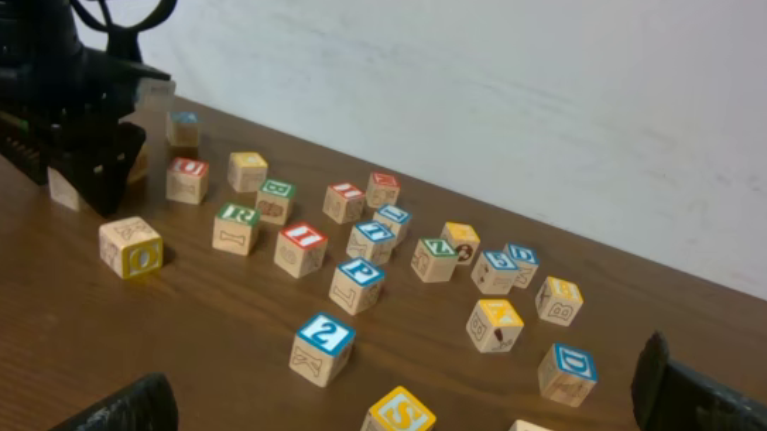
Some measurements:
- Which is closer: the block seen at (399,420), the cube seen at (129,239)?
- the block
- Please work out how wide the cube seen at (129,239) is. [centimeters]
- 4.3 cm
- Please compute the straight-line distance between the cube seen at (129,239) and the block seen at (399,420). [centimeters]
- 22.0 cm
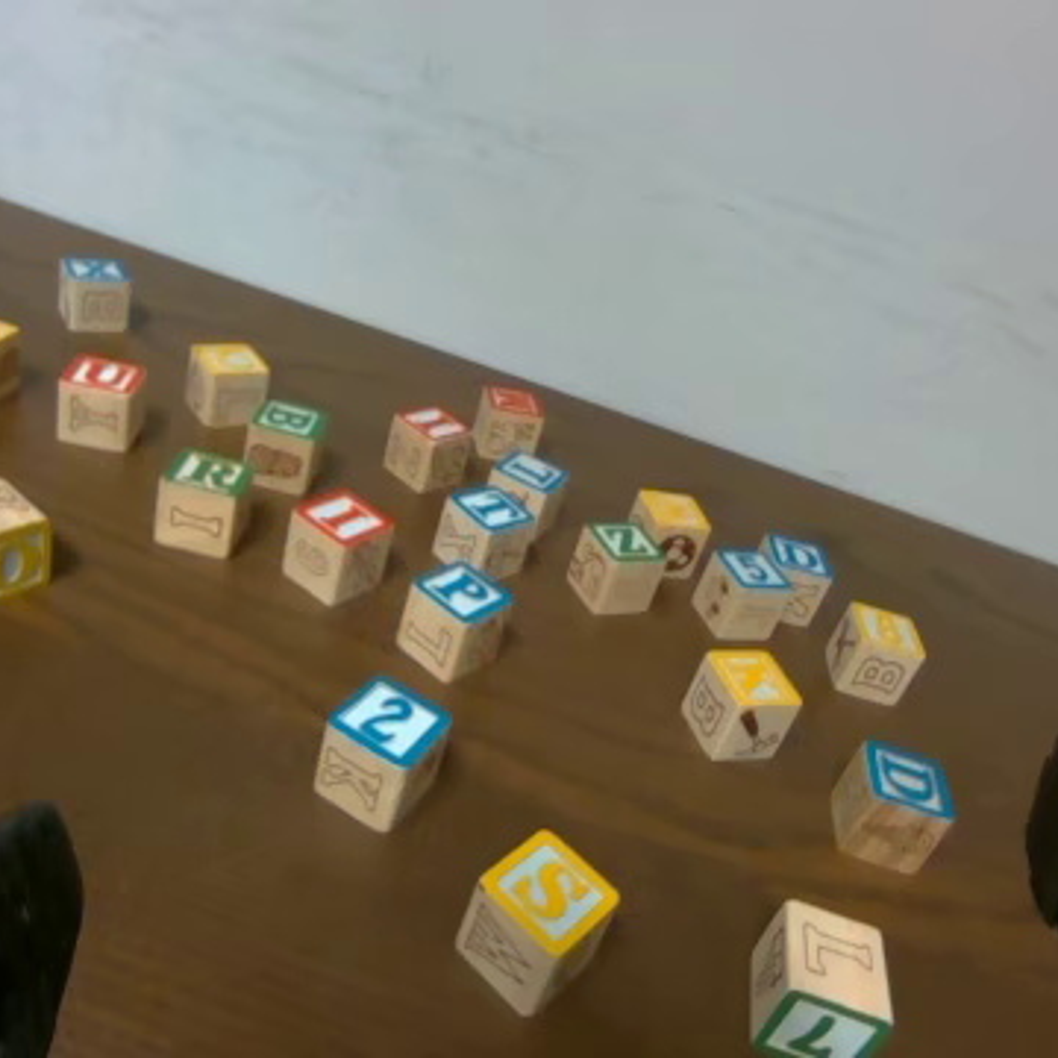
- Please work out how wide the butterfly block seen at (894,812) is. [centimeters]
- 4.0 cm
